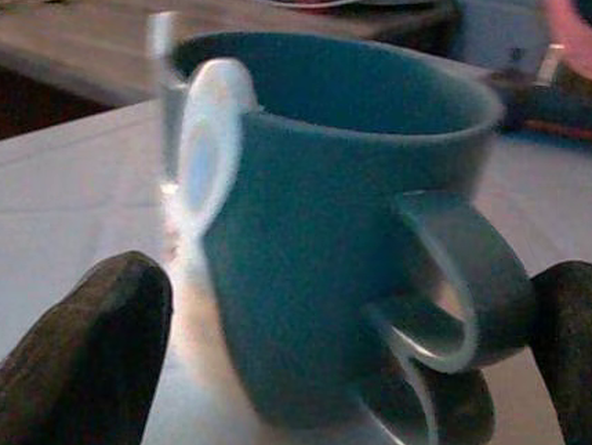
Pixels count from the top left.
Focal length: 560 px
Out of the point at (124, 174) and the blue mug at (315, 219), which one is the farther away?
The point at (124, 174)
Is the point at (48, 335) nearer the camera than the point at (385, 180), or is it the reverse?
The point at (48, 335)
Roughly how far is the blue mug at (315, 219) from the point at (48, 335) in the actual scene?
4.9 cm
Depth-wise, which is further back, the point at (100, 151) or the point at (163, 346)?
The point at (100, 151)
